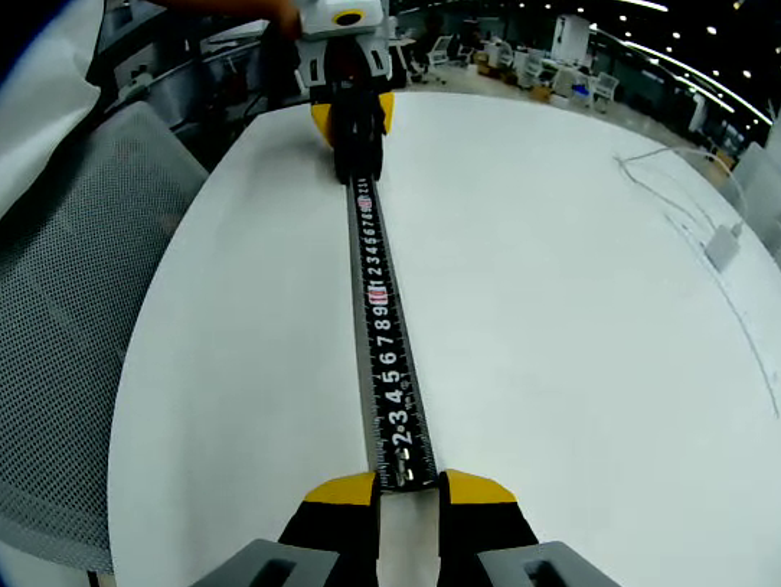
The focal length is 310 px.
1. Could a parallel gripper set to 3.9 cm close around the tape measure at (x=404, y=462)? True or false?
True
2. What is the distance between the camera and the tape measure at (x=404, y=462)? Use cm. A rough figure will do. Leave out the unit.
12
